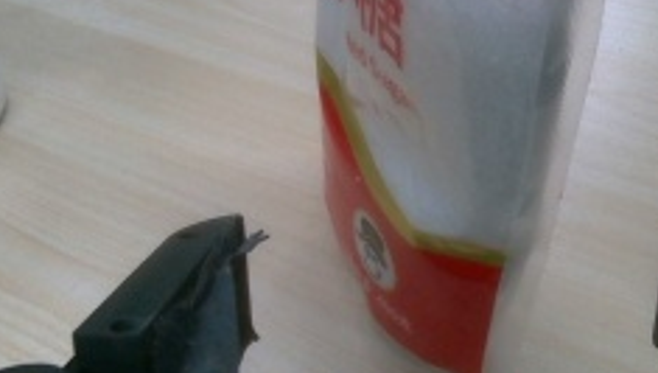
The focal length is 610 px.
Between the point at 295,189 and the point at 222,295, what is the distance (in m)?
0.144

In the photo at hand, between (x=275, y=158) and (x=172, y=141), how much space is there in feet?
0.146

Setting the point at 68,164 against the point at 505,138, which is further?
the point at 68,164

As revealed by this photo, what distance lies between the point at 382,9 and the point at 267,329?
0.111 metres

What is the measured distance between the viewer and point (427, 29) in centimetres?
10.2

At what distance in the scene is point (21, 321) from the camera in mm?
198

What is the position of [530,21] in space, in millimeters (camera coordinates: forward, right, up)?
(87, 29, 24)

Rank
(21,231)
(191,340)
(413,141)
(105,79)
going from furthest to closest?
(105,79), (21,231), (413,141), (191,340)

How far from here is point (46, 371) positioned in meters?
0.069

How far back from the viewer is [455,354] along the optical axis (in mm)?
151

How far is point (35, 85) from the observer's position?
29.1cm

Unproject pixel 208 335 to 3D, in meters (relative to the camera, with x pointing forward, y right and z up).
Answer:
(0.083, -0.016, -0.020)

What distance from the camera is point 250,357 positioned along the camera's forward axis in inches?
7.14

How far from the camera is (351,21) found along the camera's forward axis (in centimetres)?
13.6

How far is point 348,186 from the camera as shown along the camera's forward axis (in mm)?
161

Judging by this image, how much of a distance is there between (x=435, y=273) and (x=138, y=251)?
11.9 cm

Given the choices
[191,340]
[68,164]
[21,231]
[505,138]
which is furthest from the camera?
[68,164]

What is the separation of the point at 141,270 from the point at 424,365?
0.112 meters

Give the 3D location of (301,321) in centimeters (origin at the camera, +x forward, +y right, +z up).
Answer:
(18.9, -0.8, -4.2)

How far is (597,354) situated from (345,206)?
3.46 inches

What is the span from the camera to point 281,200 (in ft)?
0.747

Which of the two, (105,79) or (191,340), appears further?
(105,79)

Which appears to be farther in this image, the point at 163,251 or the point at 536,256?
the point at 536,256
